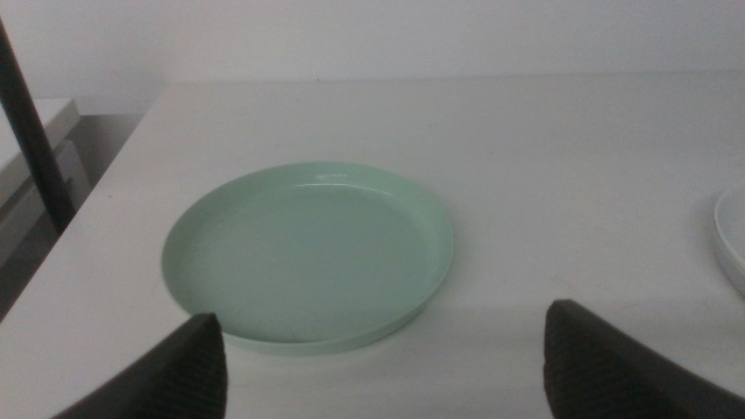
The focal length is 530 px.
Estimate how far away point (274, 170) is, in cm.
40.8
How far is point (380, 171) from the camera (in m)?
0.40
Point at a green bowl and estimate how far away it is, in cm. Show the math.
Location: (309, 256)
Opposite edges: (161, 258), (452, 258)
Size in pixels = 452 - 161 = 291 px
Actual size: about 17.6 cm
Distance from the camera = focal length * actual size / size in pixels = 530 * 17.6 / 291 = 32.1 cm
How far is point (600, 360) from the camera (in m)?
0.09
